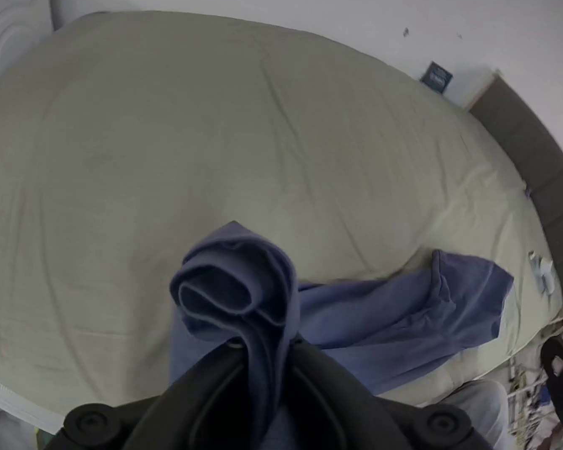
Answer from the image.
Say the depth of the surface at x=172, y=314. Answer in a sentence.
The camera sees the surface at x=172, y=314 at a depth of 20.6 cm.
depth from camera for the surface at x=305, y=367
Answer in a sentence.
From the viewpoint of this photo, the surface at x=305, y=367 is 7.1 cm away.
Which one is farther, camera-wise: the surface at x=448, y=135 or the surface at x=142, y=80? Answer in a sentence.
Of the surface at x=448, y=135 and the surface at x=142, y=80, the one farther from the camera is the surface at x=448, y=135.
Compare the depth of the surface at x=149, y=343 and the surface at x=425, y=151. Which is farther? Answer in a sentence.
When the surface at x=149, y=343 and the surface at x=425, y=151 are compared by camera distance, the farther is the surface at x=425, y=151.
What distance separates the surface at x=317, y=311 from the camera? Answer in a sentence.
In camera coordinates, the surface at x=317, y=311 has a depth of 22.7 cm.
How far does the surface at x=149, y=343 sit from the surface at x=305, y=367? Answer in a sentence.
The surface at x=305, y=367 and the surface at x=149, y=343 are 18.9 cm apart.
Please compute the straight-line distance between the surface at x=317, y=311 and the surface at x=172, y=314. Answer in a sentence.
Between the surface at x=317, y=311 and the surface at x=172, y=314, the distance is 14.3 cm.
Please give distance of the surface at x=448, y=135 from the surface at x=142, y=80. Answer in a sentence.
Between the surface at x=448, y=135 and the surface at x=142, y=80, the distance is 83.7 cm.
